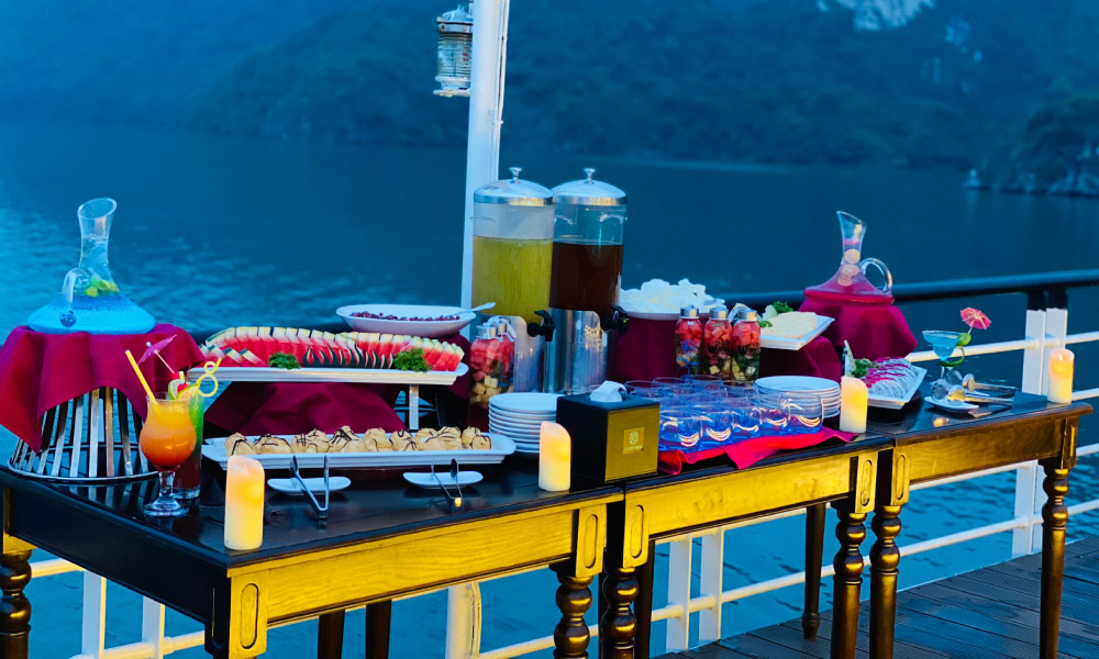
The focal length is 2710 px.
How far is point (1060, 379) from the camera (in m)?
6.889
